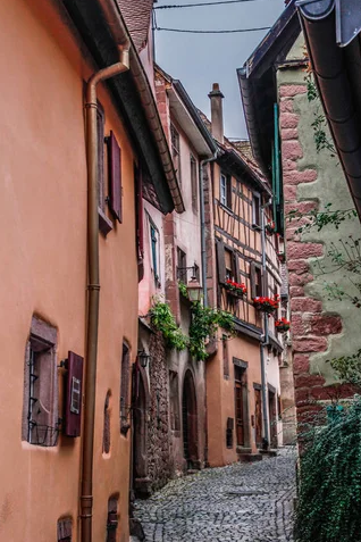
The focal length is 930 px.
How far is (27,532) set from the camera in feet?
17.6

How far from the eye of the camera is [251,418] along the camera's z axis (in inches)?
920

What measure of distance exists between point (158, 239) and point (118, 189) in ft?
27.6

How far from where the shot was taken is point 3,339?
16.4 ft

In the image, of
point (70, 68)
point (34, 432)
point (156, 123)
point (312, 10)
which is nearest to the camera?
point (312, 10)

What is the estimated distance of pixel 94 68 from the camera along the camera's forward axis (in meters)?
7.77

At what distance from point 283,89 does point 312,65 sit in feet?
22.6

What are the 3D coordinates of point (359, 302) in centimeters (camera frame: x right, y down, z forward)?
(184, 33, 959)

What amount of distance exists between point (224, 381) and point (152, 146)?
11.7 m

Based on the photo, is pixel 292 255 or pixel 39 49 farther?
pixel 292 255

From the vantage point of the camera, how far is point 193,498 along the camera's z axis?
1337 centimetres

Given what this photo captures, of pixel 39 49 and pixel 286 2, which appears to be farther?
pixel 286 2

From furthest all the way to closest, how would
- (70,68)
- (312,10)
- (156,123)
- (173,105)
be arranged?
(173,105) → (156,123) → (70,68) → (312,10)

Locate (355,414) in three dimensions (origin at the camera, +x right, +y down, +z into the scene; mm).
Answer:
(1556, 1269, 8227)

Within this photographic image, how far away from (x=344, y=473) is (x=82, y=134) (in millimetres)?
3528

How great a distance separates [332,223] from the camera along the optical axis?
9.91 metres

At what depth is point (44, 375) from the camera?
609 centimetres

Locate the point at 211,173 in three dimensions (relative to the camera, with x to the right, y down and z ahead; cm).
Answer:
(73, -227, 2173)

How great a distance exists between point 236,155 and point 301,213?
42.9 feet

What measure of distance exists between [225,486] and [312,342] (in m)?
5.81

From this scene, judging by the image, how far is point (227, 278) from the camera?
21853 millimetres

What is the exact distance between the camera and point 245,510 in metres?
11.7
